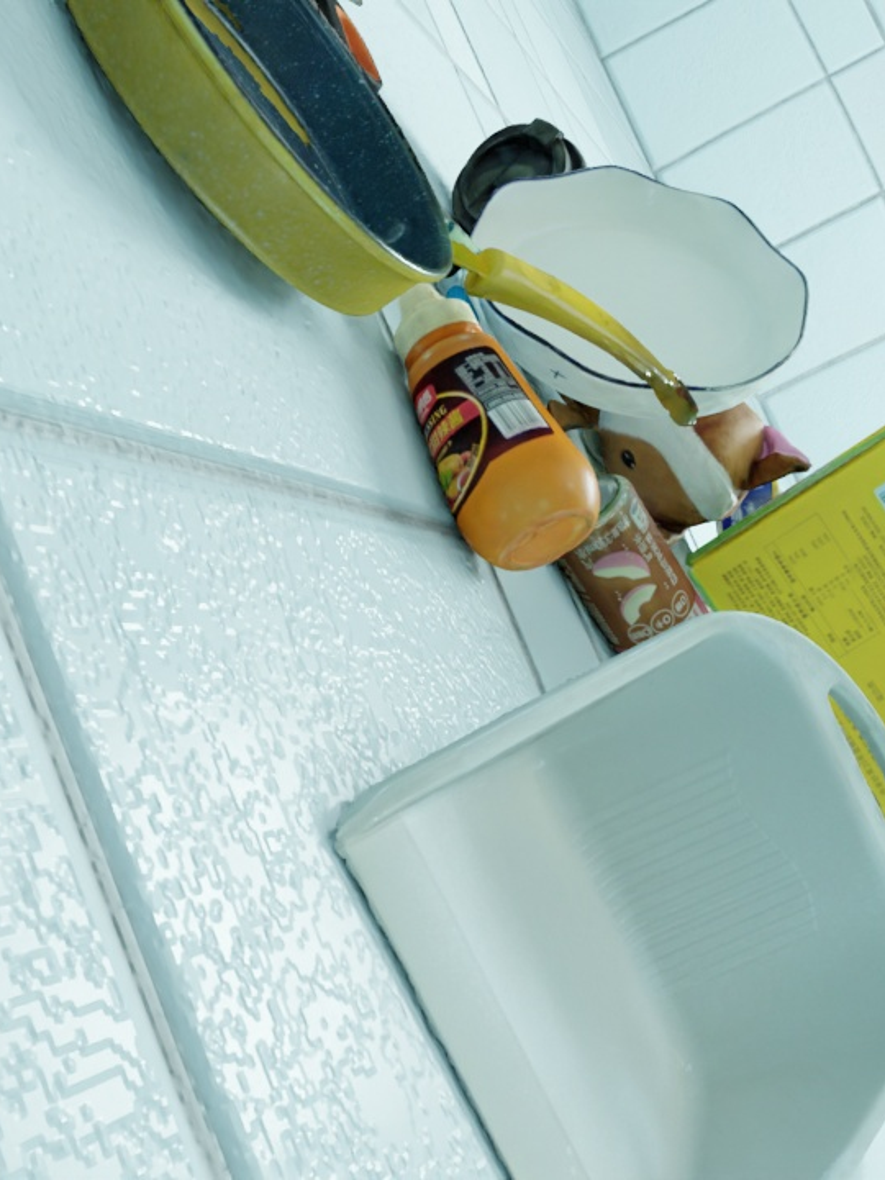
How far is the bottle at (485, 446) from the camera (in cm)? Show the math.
Endpoints: (398, 301), (585, 540)
Real size ~ 14.1 cm
Apparent size = sqrt((585 - 398)**2 + (540 - 301)**2) = 303 px
Focal length ~ 1500 px
Depth = focal length * real size / apparent size = 1500 * 14.1 / 303 = 69.8 cm
